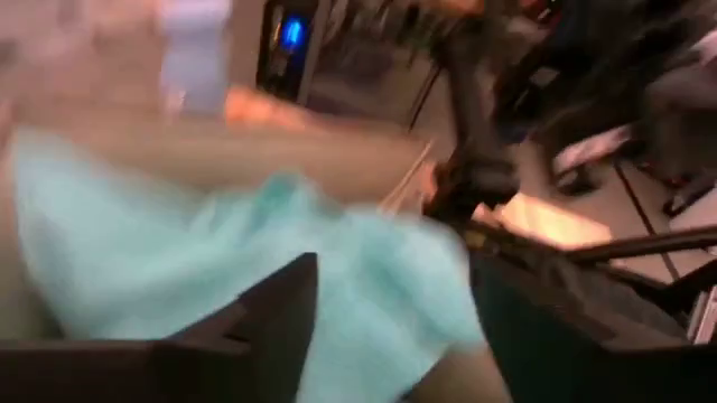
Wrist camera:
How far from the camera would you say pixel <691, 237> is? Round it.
17 in
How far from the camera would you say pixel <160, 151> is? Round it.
9 in
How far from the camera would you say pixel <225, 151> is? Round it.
10 in
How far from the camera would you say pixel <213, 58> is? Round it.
13 in
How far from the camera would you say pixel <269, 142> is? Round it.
11 in
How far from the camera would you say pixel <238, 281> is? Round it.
6 in
